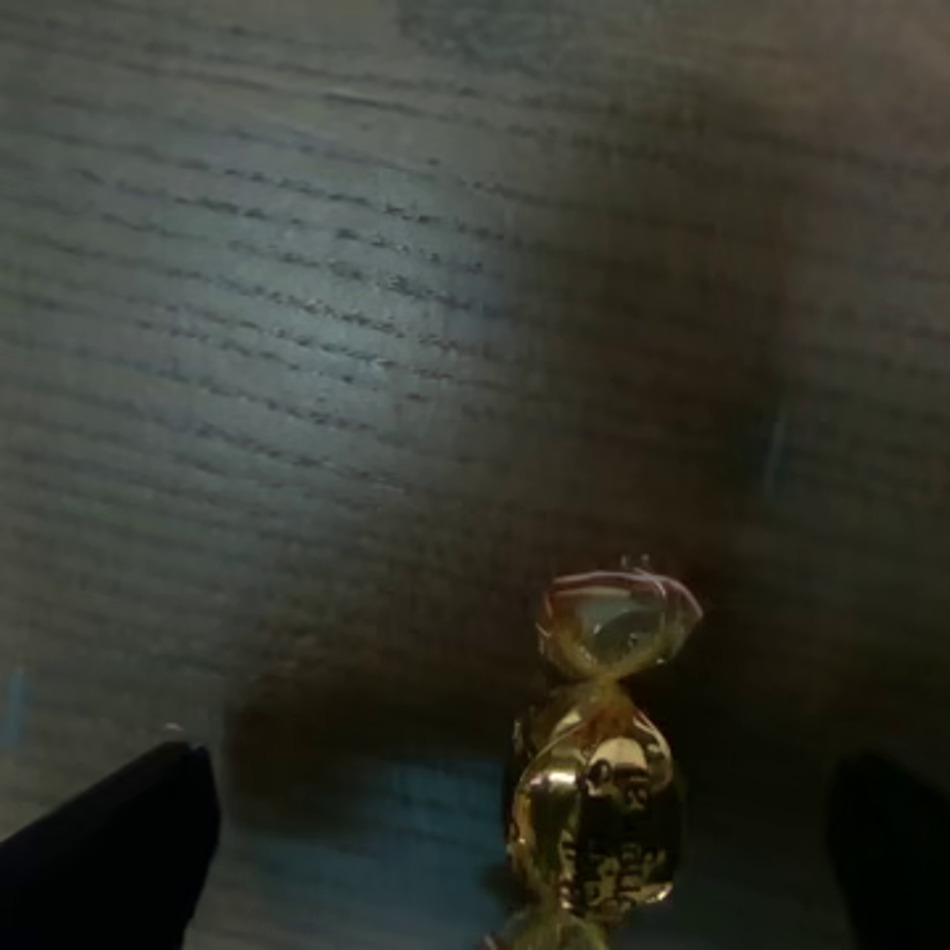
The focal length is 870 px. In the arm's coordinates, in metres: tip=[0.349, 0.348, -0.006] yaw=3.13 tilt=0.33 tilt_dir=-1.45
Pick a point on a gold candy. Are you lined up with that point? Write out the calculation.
Gold candy: at (597, 769)
Going straight down, the gripper lands at: (544, 748)
Gap right in the picture: about 0.006 m
Gap up in the picture: about 0.001 m
Picture right, in the arm's axes = (cos(yaw), sin(yaw)) = (cos(3.13), sin(3.13)) = (-1.000, 0.012)
Picture up, in the arm's axes = (-sin(yaw), cos(yaw)) = (-0.012, -1.000)
Move = gap right * picture right + gap up * picture up = 0.006 * (-1.000, 0.012) + 0.001 * (-0.012, -1.000) = (-0.006, -0.001) m
Target = tip + move = (0.349, 0.348) + (-0.006, -0.001) = (0.343, 0.347) m
Length of the move = sqrt((-0.006)^2 + (-0.001)^2) = 0.006 m
Lined up (within 0.02 m)? 0.006 < 0.02, so yes
